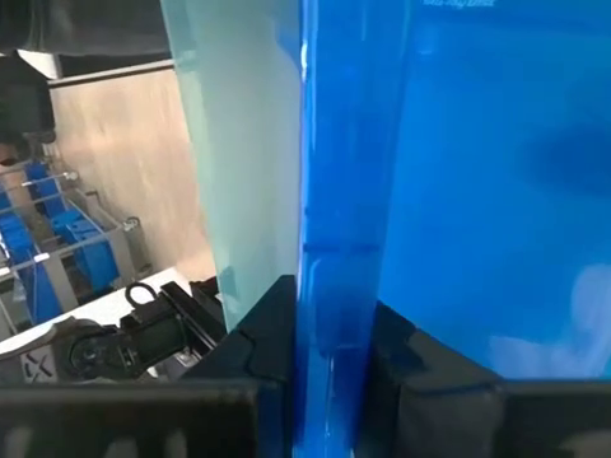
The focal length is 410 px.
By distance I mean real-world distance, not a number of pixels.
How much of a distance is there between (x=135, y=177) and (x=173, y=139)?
774 mm

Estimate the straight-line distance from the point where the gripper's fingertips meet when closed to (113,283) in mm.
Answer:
3343

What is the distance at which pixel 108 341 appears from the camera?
433 mm

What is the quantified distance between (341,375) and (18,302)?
11.339ft

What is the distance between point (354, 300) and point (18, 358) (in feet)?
1.511

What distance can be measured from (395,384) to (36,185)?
4.232m

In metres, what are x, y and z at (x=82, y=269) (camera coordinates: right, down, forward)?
(-1.667, 0.298, 2.943)

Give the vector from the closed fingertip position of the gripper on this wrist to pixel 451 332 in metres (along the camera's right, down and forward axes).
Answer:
(0.052, 0.022, 0.051)

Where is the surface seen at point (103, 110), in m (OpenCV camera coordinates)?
(-1.390, -0.820, 2.717)

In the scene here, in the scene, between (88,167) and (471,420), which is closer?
(471,420)

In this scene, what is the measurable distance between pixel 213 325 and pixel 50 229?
331.1cm

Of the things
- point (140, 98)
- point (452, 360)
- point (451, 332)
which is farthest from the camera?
point (140, 98)

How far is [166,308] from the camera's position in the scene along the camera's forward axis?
478 mm

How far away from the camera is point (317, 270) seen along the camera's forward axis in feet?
0.214

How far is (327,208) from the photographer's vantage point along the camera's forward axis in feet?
0.203

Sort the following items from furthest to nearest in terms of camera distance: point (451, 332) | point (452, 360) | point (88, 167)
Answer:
point (88, 167), point (451, 332), point (452, 360)

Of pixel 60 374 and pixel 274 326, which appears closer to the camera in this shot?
pixel 274 326

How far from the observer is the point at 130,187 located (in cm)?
290.4

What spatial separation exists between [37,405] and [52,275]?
3.354 meters

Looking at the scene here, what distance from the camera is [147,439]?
3.4 cm

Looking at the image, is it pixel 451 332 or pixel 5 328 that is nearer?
pixel 451 332

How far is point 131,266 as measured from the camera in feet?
10.166

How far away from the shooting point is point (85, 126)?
3140mm

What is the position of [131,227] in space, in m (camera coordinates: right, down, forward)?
(-1.310, -0.015, 3.002)

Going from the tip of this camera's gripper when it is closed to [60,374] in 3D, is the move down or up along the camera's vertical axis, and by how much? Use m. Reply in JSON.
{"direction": "down", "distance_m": 0.130}

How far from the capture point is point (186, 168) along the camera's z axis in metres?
2.159

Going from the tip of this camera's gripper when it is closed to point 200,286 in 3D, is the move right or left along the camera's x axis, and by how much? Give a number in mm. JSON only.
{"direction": "left", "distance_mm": 127}
